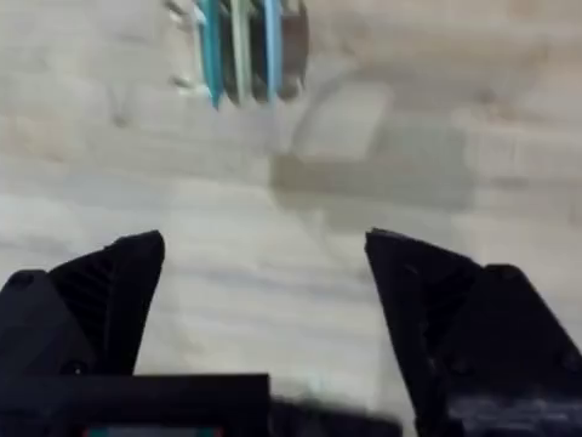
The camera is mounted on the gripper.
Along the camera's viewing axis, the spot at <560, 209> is 46.2 cm out.
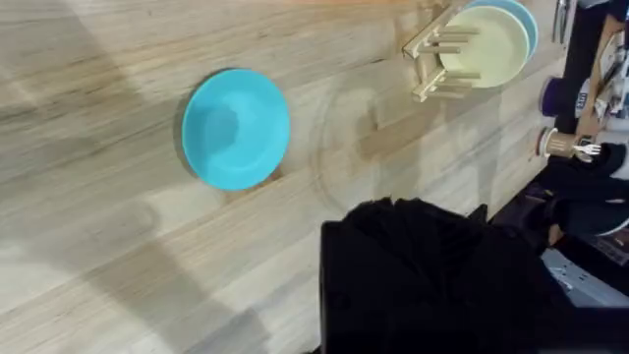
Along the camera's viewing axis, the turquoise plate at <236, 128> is 34.1 cm out.
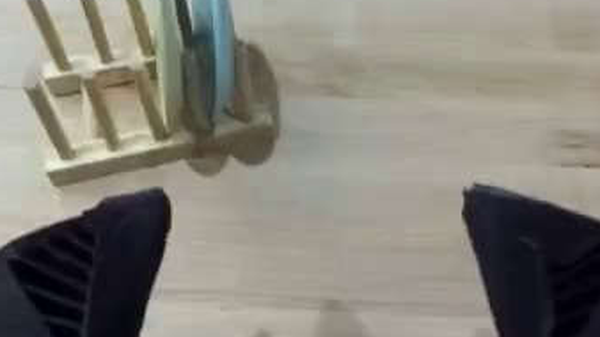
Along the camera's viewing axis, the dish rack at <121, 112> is 39.1 cm out.
